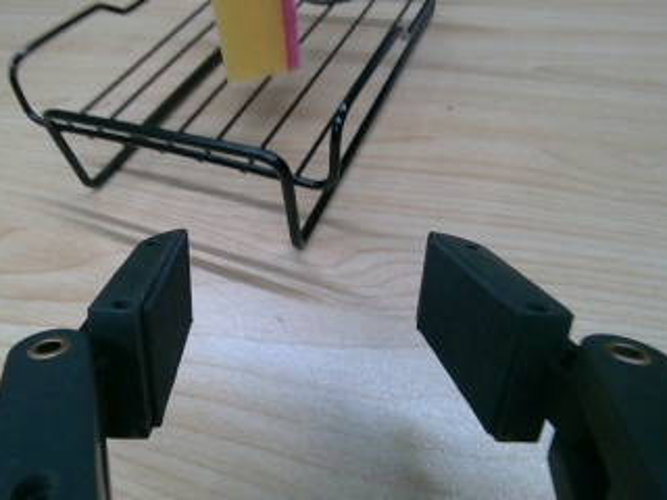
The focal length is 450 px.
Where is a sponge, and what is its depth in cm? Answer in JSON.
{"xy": [255, 36], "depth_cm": 17.2}
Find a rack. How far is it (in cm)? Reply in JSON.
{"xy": [171, 142], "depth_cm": 15.1}
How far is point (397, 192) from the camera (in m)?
0.181
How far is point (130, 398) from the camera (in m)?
0.073
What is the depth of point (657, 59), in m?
0.208
